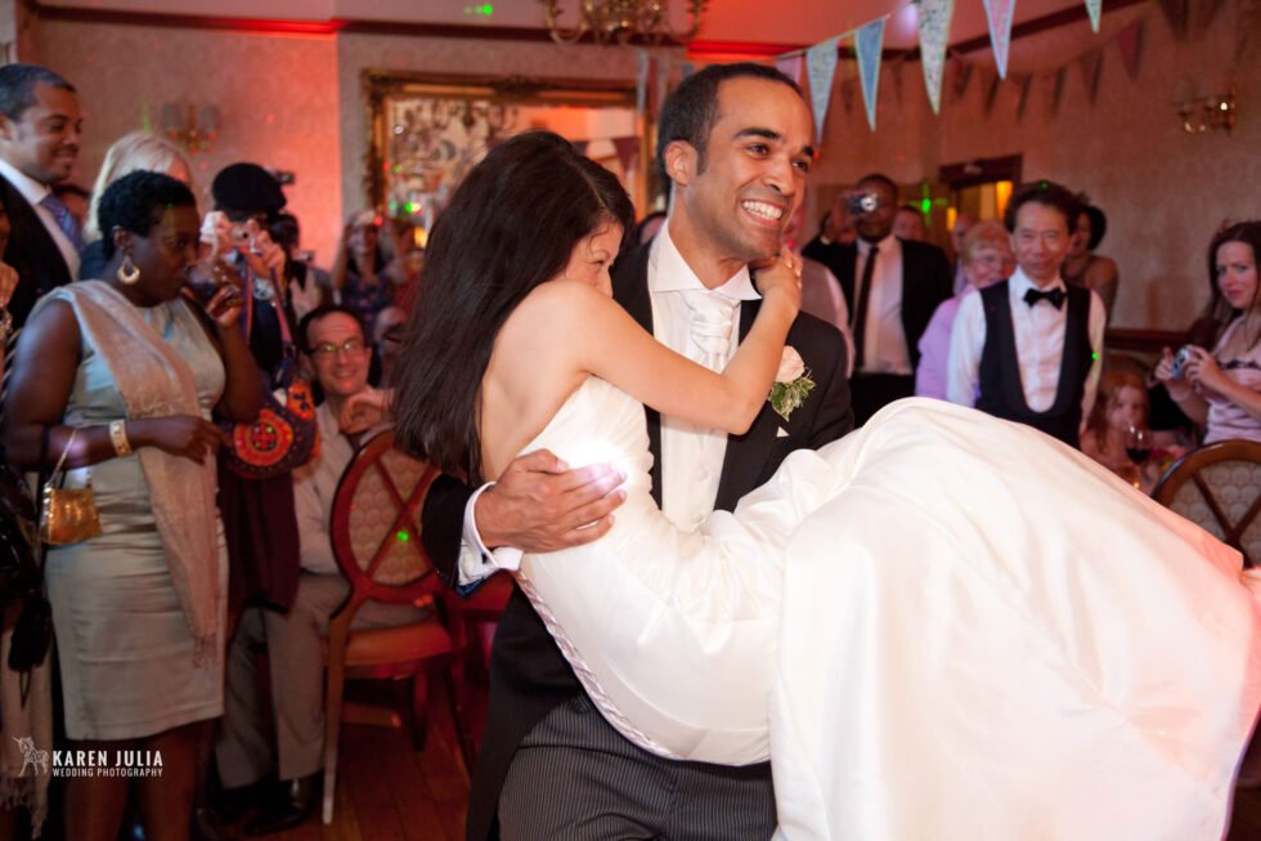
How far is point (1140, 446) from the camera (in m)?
4.426
